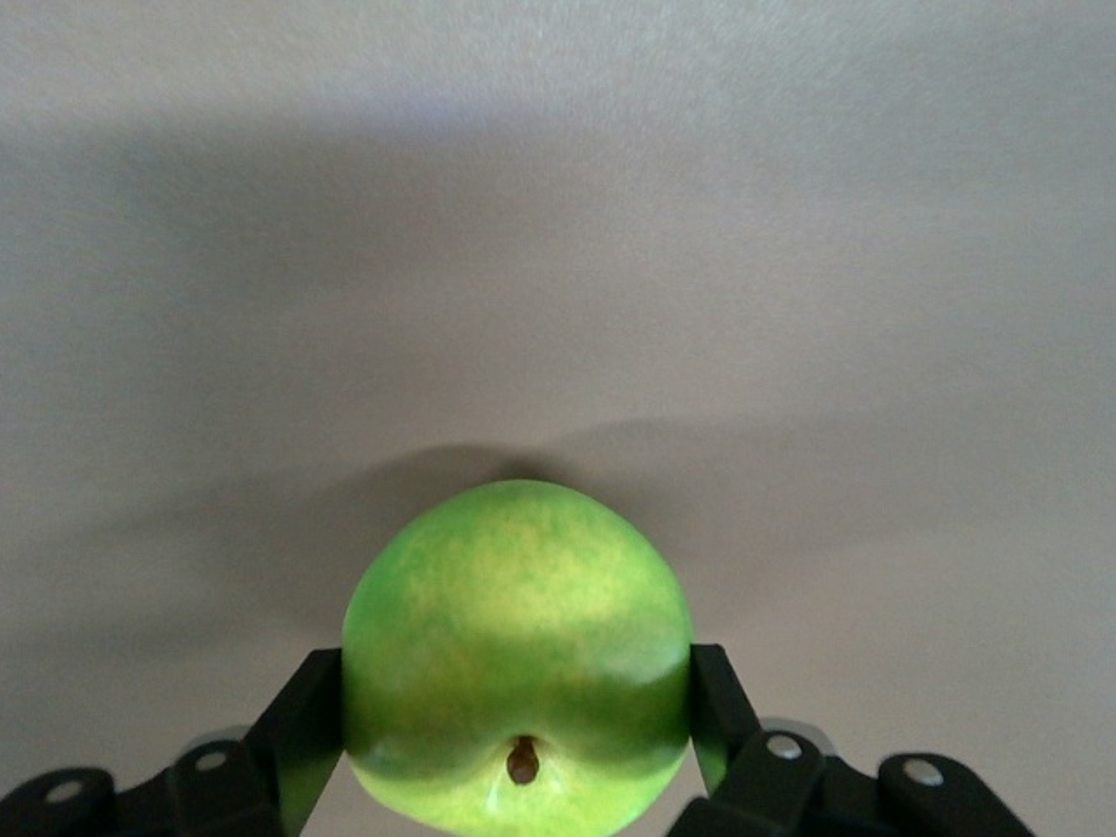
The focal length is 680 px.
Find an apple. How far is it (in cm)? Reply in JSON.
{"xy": [517, 635], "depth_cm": 13.0}
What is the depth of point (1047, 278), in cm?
18.3
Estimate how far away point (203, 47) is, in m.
0.142
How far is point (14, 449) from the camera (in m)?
0.177
